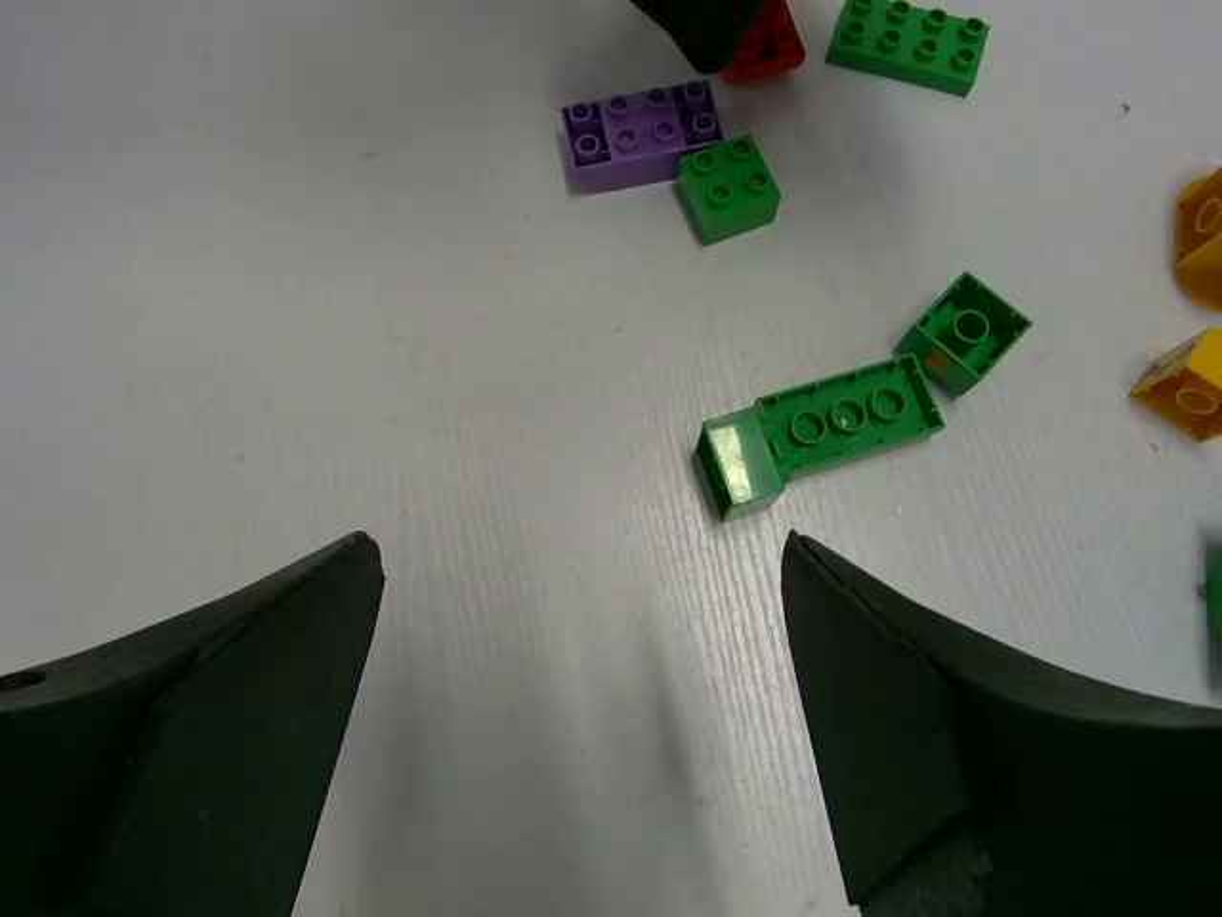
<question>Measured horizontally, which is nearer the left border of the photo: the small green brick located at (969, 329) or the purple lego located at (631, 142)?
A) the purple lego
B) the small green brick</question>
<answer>A) the purple lego</answer>
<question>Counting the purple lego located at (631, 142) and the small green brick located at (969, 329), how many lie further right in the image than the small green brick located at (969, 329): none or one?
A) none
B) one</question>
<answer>A) none</answer>
